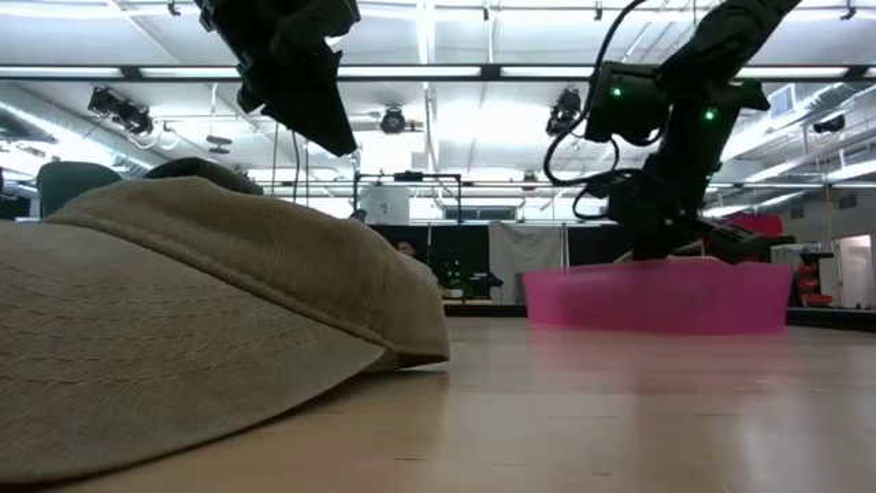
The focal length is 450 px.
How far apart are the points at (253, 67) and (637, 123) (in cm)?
34.4
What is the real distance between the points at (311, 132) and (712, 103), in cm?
35.7
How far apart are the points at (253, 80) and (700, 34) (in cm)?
40.3
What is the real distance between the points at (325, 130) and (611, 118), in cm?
26.8
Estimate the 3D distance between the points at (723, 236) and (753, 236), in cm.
2.5
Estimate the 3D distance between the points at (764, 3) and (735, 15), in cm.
3.8
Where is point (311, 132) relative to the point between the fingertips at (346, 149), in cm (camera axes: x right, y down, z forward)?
-3.0, -1.5, -0.4
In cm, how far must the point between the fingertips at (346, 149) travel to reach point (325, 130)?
3.6
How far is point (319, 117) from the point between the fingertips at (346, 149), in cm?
4.5
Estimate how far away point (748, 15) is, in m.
0.393
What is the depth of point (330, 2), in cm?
28.8
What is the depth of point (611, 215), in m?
0.448
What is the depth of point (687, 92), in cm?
41.0
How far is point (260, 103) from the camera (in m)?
0.438
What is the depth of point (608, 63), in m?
0.444
